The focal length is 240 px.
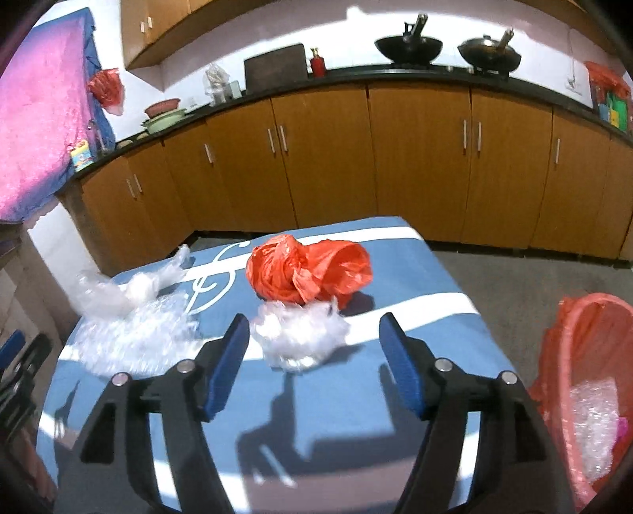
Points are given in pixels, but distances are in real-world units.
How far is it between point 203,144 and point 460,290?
4.066 feet

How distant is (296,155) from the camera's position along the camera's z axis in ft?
3.080

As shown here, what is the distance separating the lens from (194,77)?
1.300 meters

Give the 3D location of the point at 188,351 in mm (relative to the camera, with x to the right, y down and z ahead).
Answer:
(-119, 87, 195)

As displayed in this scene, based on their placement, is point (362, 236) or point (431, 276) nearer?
point (431, 276)

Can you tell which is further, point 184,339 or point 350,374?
point 184,339

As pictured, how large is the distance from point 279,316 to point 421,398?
0.390 ft

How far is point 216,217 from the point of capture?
1313 mm

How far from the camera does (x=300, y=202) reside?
1076 millimetres

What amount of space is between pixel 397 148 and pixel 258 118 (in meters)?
0.577

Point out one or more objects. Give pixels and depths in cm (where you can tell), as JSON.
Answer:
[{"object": "blue table", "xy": [455, 339], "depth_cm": 16.6}, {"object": "cabinets", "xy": [415, 158], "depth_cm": 79.2}, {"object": "clear plastic wad", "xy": [299, 336]}]

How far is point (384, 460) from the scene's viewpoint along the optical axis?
0.357 ft

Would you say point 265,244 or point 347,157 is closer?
point 265,244

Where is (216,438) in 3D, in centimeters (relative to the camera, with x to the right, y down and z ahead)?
(-7.4, 13.4, 13.3)

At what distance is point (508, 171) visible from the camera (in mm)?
662

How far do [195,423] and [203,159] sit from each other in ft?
4.260

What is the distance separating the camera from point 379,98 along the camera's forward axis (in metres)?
0.697

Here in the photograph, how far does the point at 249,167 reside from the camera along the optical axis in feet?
3.420
